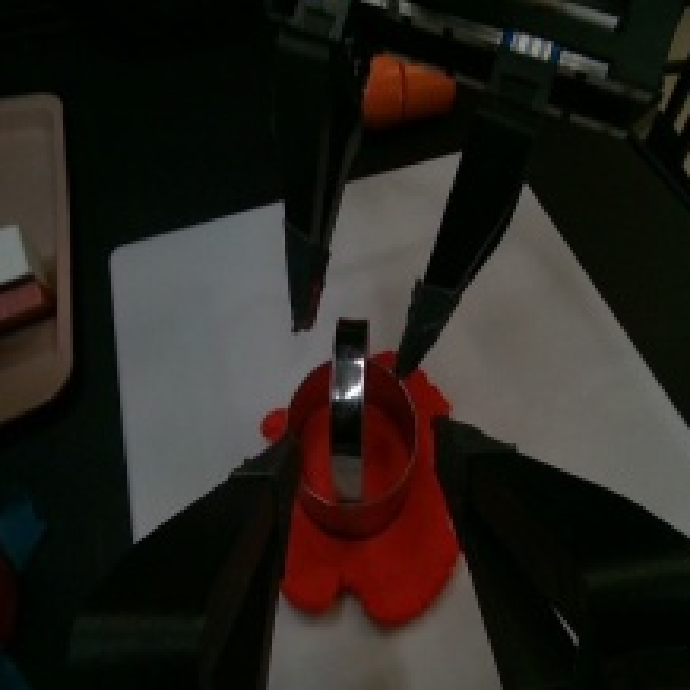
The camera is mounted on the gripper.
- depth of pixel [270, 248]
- 298 mm.
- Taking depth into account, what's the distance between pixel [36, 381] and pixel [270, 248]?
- 132 mm.
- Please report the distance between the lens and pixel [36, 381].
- 242 mm.
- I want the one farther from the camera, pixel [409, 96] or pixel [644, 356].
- Pixel [409, 96].
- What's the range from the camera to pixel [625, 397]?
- 262 mm.
